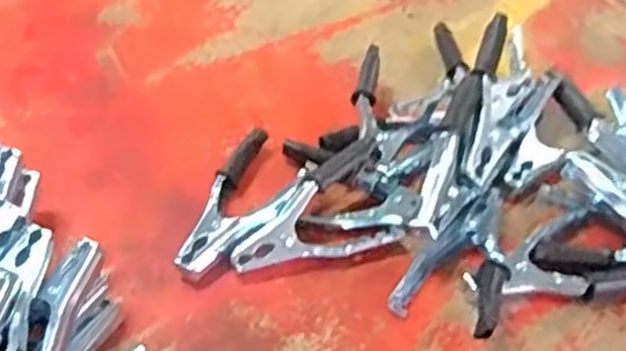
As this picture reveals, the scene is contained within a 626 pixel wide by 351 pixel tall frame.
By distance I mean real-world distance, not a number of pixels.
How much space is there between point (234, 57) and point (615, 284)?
15.43 inches

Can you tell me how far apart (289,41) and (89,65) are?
7.87 inches

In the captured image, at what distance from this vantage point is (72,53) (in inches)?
28.72

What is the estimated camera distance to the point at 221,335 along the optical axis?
55.7 cm

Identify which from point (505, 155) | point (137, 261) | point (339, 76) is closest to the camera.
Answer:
point (137, 261)

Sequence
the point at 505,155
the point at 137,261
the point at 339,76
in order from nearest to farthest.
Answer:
the point at 137,261
the point at 505,155
the point at 339,76

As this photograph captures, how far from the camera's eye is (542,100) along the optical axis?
0.689 metres

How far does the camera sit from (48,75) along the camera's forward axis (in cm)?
70.4

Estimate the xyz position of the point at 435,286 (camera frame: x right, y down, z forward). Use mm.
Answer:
(93, 87, 601)

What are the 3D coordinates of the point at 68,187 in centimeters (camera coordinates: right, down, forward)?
(-20.9, 1.0, 62.4)

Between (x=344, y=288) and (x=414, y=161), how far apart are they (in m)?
0.128

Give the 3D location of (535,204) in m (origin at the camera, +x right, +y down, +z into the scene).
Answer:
(0.183, 0.025, 0.658)

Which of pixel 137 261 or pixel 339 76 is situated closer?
pixel 137 261

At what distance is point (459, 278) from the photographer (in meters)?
0.604

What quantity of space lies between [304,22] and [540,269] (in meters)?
0.353

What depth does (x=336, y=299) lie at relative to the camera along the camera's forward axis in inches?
23.15

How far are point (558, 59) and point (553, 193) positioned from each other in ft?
0.568

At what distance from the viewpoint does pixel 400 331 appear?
1.894 feet

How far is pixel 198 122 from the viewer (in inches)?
27.06

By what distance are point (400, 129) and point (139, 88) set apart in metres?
0.248

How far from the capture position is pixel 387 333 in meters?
0.576

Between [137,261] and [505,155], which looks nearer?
[137,261]

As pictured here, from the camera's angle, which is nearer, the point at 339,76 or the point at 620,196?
the point at 620,196
